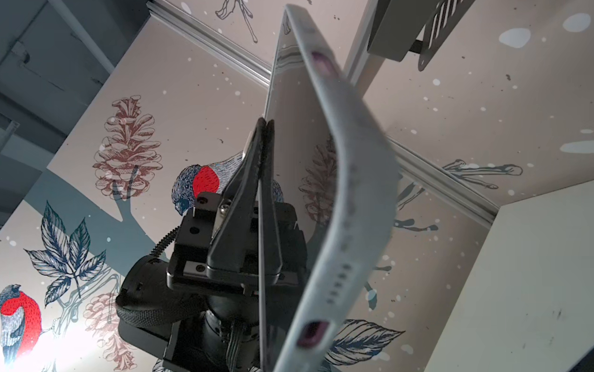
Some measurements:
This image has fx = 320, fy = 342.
Prompt: Checking: how far is pixel (161, 65) from my camera right now? (Unit: m)
Response: 0.805 metres

Prompt: Find the distance between pixel (289, 351) and the camera. (Unit: m)
Response: 0.064 metres

Prompt: Need depth of pixel (445, 351) from the camera. (Unit: m)
Response: 0.594 metres

Prompt: How far does the camera sit from pixel (113, 141)? (Unit: m)
Response: 0.754 metres

Prompt: Would pixel (147, 224) be more than 0.41 metres from the camera in this shot? Write 1 for yes and 0 for no.
Response: 1

Prompt: Depth order question: does pixel (556, 301) come after pixel (472, 301) going away from the camera? Write 1 for yes and 0 for no.
Response: 0

Prompt: need distance pixel (289, 351) to pixel (113, 141)
(Unit: m)
Response: 0.830 metres

